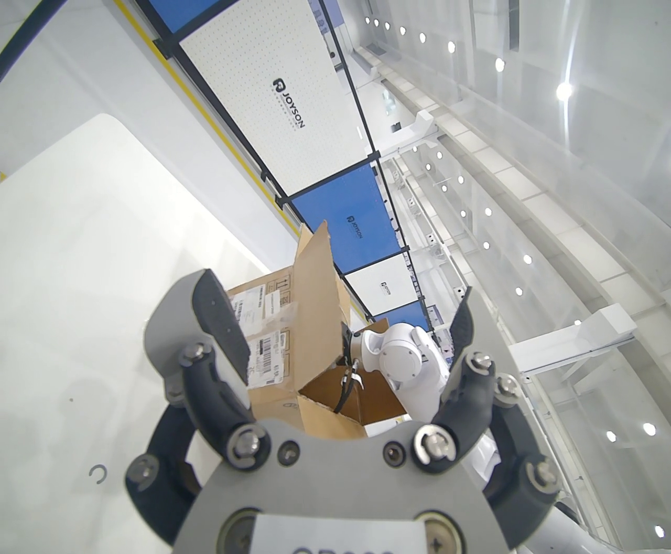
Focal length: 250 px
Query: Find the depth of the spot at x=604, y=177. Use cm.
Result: 354.1
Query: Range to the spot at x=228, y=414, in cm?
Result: 6.8
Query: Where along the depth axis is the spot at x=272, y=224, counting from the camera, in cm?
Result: 244.1
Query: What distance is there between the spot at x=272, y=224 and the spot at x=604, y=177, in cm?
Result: 499.3
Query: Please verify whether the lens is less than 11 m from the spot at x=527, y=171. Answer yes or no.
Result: Yes.
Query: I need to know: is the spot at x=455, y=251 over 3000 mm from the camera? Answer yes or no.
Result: Yes.
